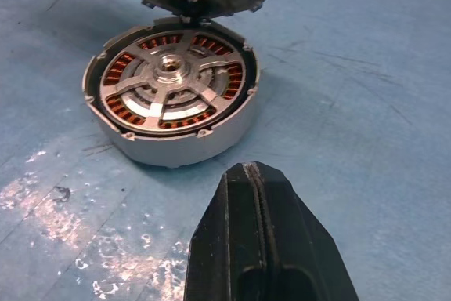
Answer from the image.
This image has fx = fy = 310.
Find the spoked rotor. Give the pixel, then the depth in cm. (170, 82), 17 centimeters
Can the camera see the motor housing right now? yes
